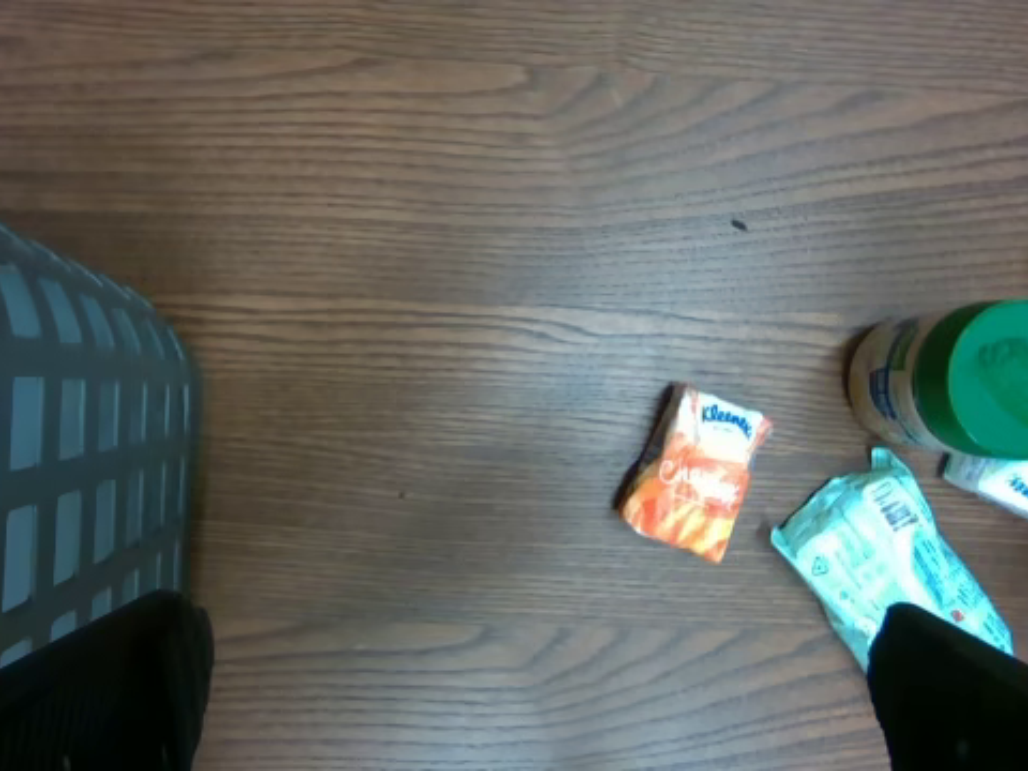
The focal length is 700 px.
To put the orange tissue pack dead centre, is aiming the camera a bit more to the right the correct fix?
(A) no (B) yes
(B) yes
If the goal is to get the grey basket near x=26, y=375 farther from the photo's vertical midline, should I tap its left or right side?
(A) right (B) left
(A) right
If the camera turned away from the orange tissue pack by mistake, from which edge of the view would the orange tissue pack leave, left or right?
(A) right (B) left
(A) right
